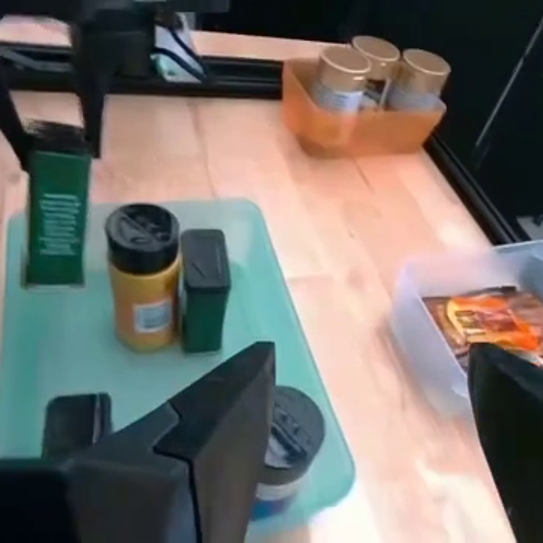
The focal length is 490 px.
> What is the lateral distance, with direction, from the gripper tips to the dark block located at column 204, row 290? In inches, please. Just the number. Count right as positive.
-3.6
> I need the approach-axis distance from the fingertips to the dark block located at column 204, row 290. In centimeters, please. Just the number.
20.3
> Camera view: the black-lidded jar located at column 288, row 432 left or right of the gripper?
left
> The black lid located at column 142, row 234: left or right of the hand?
left
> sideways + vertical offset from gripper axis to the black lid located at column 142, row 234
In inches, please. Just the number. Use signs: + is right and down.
(-4.9, 1.1)
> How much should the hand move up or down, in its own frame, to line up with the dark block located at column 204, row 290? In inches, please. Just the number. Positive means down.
2.7
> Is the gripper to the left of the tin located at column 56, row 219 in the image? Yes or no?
No.
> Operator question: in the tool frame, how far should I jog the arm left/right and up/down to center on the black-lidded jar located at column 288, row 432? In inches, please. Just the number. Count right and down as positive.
(-1.1, 4.0)
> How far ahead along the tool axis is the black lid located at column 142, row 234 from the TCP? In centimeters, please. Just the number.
19.6
